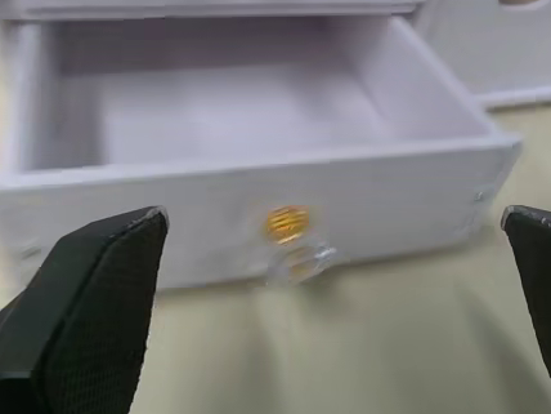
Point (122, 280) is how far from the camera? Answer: 0.079 m.
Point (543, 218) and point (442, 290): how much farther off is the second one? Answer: 0.086 m.
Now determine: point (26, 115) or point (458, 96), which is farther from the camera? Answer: Point (458, 96).
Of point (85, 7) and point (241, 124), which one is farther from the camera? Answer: Point (241, 124).
